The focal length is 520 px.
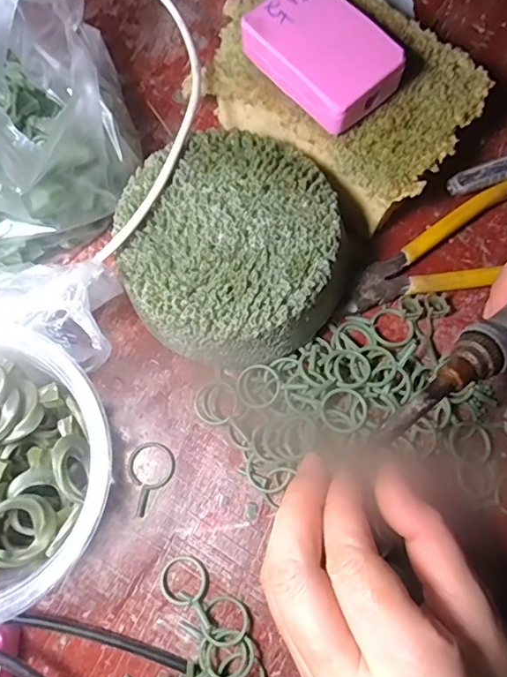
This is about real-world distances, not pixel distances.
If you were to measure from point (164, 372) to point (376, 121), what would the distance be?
0.527ft

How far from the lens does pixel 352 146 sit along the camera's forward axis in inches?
10.05

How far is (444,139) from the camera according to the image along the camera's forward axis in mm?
257

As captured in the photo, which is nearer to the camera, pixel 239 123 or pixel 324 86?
pixel 324 86

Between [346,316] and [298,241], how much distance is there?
5.8 centimetres

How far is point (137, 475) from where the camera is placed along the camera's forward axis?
25.6cm

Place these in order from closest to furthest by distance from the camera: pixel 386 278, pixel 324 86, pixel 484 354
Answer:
pixel 484 354
pixel 324 86
pixel 386 278

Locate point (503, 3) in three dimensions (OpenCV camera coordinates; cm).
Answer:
(15.2, -20.2, 32.5)

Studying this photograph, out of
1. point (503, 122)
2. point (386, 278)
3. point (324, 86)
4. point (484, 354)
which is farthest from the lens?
point (503, 122)

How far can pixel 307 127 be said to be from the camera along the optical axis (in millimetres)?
255

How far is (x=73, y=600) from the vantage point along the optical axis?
0.24 metres

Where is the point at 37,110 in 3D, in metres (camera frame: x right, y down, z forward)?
(-0.108, -0.113, 0.274)

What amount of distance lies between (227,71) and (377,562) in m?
0.24

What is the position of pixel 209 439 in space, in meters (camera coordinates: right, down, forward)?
(-0.022, 0.051, 0.260)

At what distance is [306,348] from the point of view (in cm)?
26.2

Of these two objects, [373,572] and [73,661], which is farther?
[73,661]

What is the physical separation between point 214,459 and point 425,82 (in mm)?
212

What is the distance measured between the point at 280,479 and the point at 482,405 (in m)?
0.11

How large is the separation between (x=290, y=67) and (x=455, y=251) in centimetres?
12.6

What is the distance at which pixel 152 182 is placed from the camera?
0.800 feet

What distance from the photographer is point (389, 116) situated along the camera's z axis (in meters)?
0.26

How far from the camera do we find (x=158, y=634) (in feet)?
0.78

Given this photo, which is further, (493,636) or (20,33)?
(20,33)
